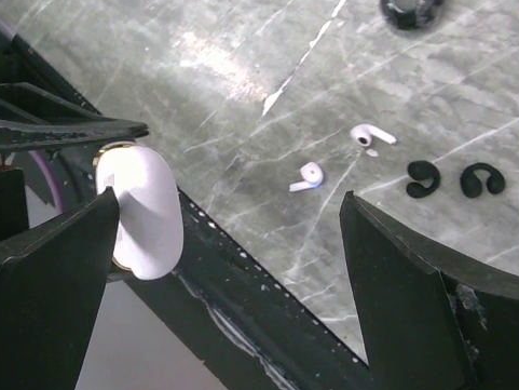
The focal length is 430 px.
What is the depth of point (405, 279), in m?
0.089
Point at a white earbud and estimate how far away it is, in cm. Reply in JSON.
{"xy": [313, 175], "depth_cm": 32.1}
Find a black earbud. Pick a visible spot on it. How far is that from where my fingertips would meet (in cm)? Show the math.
Where the fingertips would meet: pixel (227, 204), depth ≈ 14.9 cm
Black earbud: pixel (470, 186), depth ≈ 27.8 cm
Forward = object depth − fingertip depth = 27.8 − 14.9 = 12.9 cm
Right of the fingertips ≈ 15.5 cm
Down from the fingertips ≈ 0.5 cm
Total distance = √(forward² + right² + down²) = √(12.9² + 15.5² + 0.5²) = 20.2 cm
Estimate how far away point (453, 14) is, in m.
0.279
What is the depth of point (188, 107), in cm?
37.1
